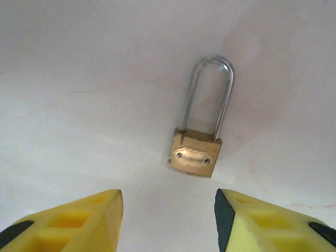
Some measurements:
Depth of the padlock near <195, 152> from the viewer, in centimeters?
12.7
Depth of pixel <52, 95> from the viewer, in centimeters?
14.1
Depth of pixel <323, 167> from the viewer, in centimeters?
13.0
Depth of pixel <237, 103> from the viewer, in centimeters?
12.5
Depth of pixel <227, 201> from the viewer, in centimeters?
7.7
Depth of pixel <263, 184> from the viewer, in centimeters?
13.9
